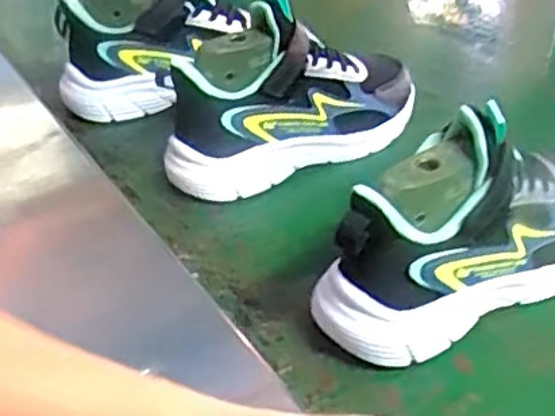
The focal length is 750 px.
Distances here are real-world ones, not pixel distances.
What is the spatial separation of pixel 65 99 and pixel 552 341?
0.47m

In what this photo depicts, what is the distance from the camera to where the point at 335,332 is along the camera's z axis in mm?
458

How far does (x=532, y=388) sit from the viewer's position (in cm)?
44.6

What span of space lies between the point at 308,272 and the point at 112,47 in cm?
29.0

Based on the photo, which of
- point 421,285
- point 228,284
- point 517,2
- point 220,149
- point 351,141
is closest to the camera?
point 421,285

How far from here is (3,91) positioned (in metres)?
1.37

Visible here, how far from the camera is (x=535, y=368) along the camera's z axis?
0.46 m

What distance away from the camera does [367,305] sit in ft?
1.46

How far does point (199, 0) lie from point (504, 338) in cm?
41.9

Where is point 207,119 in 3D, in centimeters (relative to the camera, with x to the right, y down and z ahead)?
(-5.3, -6.6, 56.5)

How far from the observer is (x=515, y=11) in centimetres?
127.8

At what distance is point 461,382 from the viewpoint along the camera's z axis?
447 millimetres

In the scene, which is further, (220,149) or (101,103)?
(101,103)

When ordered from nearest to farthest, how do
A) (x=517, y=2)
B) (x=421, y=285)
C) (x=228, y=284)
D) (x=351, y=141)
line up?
(x=421, y=285) < (x=228, y=284) < (x=351, y=141) < (x=517, y=2)

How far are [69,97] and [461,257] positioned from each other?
41.4 cm

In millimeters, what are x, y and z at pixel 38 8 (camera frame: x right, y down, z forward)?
(-370, -309, 1169)

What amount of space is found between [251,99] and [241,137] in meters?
0.03

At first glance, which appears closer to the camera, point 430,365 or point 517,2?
point 430,365

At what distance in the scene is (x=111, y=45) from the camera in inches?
26.24

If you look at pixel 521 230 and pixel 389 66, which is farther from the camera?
pixel 389 66

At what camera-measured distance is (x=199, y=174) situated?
0.58 metres

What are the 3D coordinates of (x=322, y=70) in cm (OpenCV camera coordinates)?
(3.6, -11.1, 60.8)

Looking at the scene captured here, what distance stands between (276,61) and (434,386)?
27.1 centimetres
